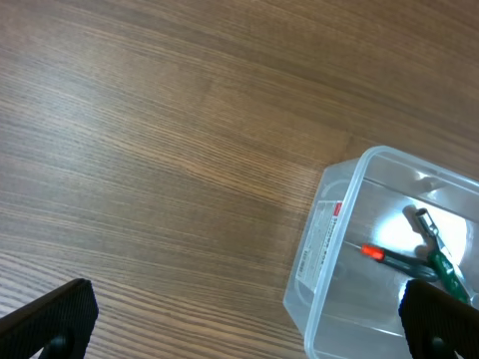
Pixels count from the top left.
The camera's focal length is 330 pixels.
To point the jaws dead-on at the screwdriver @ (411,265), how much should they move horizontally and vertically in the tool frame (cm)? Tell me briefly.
Move the gripper 18.5cm to the right and 17.9cm down.
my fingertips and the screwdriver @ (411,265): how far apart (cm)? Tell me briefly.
The gap is 33.9cm.
